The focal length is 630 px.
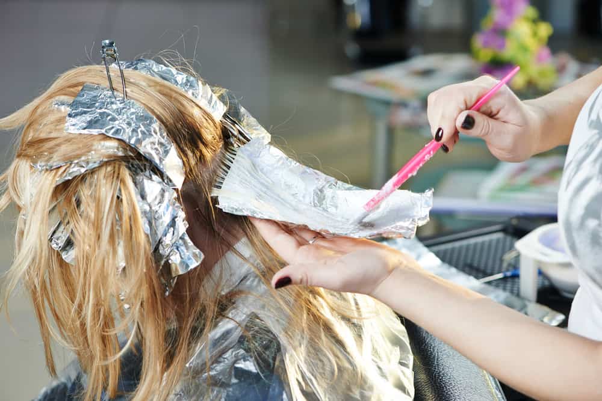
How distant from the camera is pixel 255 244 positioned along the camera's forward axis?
894 millimetres

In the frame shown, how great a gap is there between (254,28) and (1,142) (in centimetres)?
371

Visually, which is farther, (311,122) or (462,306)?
(311,122)

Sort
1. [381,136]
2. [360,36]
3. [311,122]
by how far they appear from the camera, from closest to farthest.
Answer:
[381,136] → [311,122] → [360,36]

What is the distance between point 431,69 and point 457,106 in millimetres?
2193

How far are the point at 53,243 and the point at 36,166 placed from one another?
10 cm

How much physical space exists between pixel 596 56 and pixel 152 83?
16.8 ft

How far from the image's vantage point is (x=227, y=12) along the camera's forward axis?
682cm

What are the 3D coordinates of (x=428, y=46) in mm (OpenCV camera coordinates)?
(1171, -1417, 5840)

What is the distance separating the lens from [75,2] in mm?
6727

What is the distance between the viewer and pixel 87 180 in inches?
30.2

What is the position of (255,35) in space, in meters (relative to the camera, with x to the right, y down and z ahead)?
(-0.43, -1.57, 6.06)

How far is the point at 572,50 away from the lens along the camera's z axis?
5.36 m

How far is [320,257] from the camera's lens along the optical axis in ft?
2.48

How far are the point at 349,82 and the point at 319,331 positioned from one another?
205cm

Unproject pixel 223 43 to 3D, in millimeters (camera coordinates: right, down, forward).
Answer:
(-673, -1367, 5523)

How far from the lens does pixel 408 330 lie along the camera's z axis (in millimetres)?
974

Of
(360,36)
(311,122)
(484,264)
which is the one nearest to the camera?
(484,264)

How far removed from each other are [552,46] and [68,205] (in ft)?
18.2

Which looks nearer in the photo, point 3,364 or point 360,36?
point 3,364

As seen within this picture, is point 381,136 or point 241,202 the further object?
point 381,136

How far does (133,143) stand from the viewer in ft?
2.41

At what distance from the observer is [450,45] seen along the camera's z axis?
585cm
